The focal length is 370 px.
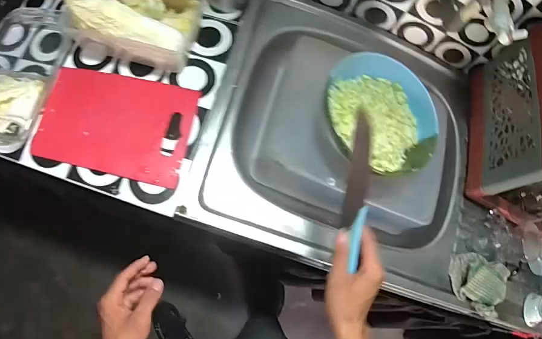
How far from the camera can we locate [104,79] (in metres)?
0.628

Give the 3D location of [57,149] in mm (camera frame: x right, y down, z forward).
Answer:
(-371, -41, 579)

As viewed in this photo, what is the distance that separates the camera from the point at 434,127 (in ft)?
1.960

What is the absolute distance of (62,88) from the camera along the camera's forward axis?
610 millimetres

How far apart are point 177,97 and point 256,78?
16.3cm

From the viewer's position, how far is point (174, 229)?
120.7 centimetres

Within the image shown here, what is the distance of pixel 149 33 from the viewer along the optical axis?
22.11 inches

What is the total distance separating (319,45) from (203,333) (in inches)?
43.97

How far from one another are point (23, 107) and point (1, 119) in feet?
0.216

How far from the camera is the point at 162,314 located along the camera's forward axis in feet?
4.065

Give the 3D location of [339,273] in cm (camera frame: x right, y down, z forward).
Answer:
(8.5, 12.0, 43.0)

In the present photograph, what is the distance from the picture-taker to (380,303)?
2.636 feet

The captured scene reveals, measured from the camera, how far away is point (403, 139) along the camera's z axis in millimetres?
625

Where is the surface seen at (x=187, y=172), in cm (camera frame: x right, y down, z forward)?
(-13.9, 0.4, 61.4)

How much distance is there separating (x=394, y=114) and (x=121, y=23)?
1.563 ft

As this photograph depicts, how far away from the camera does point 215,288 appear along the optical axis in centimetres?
129.2
